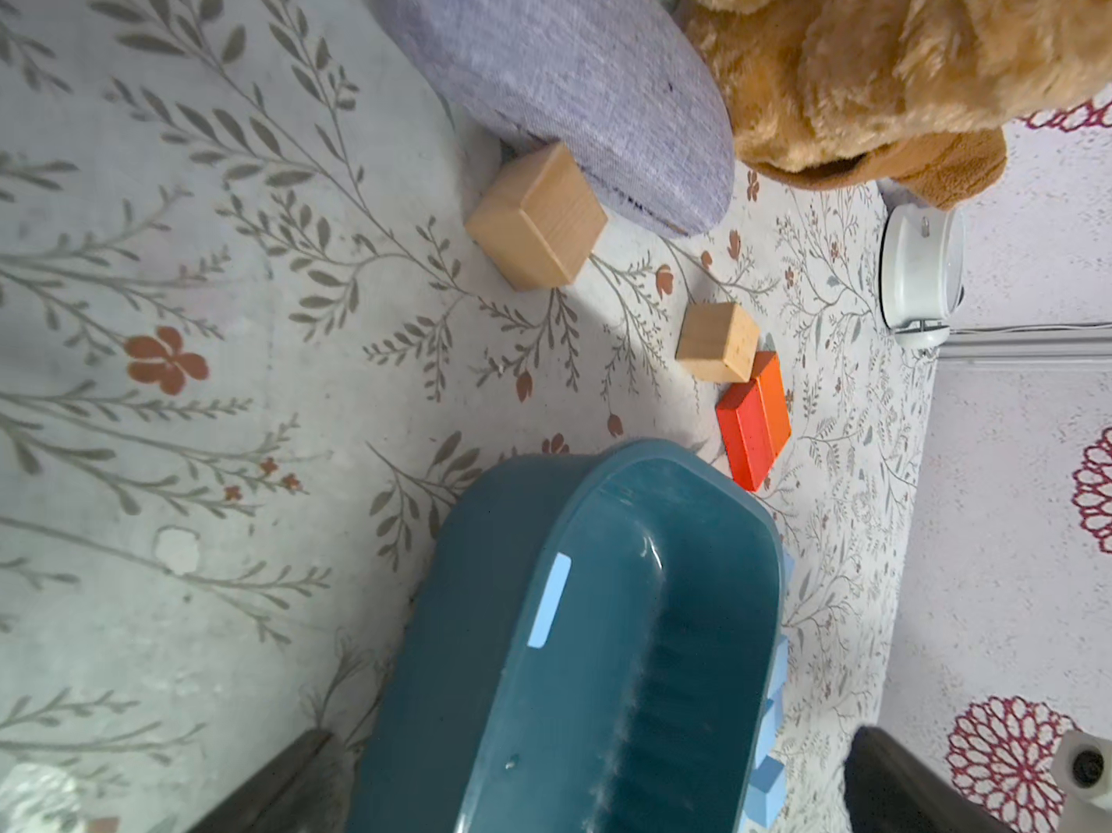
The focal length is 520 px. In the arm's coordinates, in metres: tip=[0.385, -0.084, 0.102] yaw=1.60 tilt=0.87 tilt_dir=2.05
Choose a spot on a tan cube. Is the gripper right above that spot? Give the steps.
Tan cube: pixel (536, 221)
Spot straight below the gripper: (373, 604)
Error right in the image ≈ 0.045 m
Error up in the image ≈ 0.110 m
Image right, in the arm's axes = (cos(yaw), sin(yaw)) = (cos(1.60), sin(1.60)) = (-0.029, 1.000)
Image up, in the arm's axes = (-sin(yaw), cos(yaw)) = (-1.000, -0.029)
Move = error right × image right + error up × image up = 0.045 × (-0.029, 1.000) + 0.110 × (-1.000, -0.029) = (-0.111, 0.042) m
Target = tip + move = (0.385, -0.084) + (-0.111, 0.042) = (0.274, -0.042) m
Length of the move = √((-0.111)² + 0.042²) = 0.119 m
Lined up (within 0.02 m)? 0.119 ≥ 0.02, so no
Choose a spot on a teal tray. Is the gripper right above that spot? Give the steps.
Teal tray: pixel (552, 780)
Spot straight below the gripper: (373, 604)
Error right in the image ≈ 0.066 m
Error up in the image ≈ -0.090 m
Image right, in the arm's axes = (cos(yaw), sin(yaw)) = (cos(1.60), sin(1.60)) = (-0.029, 1.000)
Image up, in the arm's axes = (-sin(yaw), cos(yaw)) = (-1.000, -0.029)
Move = error right × image right + error up × image up = 0.066 × (-0.029, 1.000) + (-0.090) × (-1.000, -0.029) = (0.088, 0.069) m
Target = tip + move = (0.385, -0.084) + (0.088, 0.069) = (0.473, -0.015) m
Length of the move = √(0.088² + 0.069²) = 0.112 m
Lined up (within 0.02 m)? 0.112 ≥ 0.02, so no
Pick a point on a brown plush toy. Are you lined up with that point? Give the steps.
Brown plush toy: pixel (869, 88)
Spot straight below the gripper: (373, 604)
Error right in the image ≈ 0.137 m
Error up in the image ≈ 0.156 m
Image right, in the arm's axes = (cos(yaw), sin(yaw)) = (cos(1.60), sin(1.60)) = (-0.029, 1.000)
Image up, in the arm's axes = (-sin(yaw), cos(yaw)) = (-1.000, -0.029)
Move = error right × image right + error up × image up = 0.137 × (-0.029, 1.000) + 0.156 × (-1.000, -0.029) = (-0.160, 0.132) m
Target = tip + move = (0.385, -0.084) + (-0.160, 0.132) = (0.225, 0.048) m
Length of the move = √((-0.160)² + 0.132²) = 0.207 m
Lined up (within 0.02 m)? 0.207 ≥ 0.02, so no
